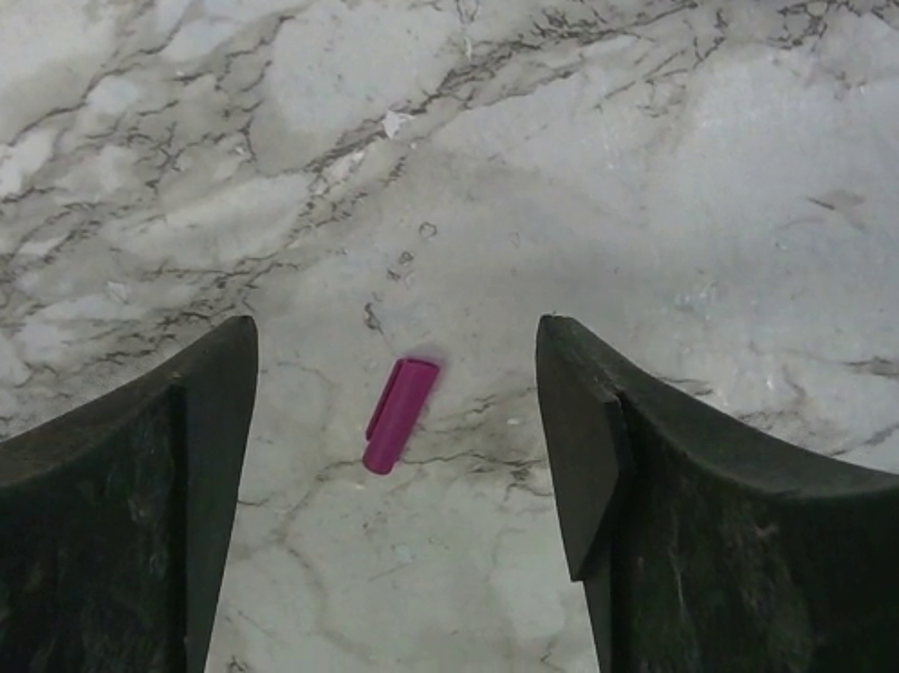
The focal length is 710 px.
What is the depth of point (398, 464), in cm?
24.5
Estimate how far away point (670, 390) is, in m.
0.10
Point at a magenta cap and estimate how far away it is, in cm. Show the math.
Position in the image: (412, 376)
Endpoints: (369, 470), (421, 359)
Size in the image = √((421 − 369)² + (470 − 359)²) = 123 px
Actual size ≈ 4.2 cm
Depth = focal length × actual size / size in the image = 710 × 4.2 / 123 = 24.2 cm
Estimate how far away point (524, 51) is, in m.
0.22
